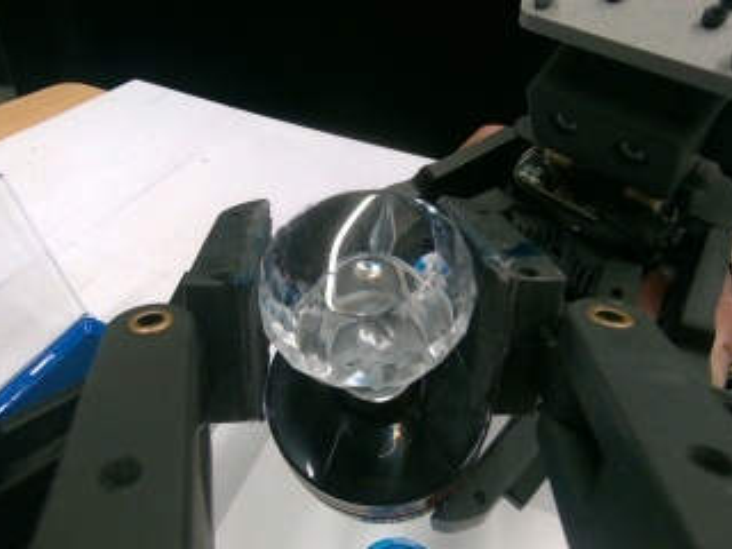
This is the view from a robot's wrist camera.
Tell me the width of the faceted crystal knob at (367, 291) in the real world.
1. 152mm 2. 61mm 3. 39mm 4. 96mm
3

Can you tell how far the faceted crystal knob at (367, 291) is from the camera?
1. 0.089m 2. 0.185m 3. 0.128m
1

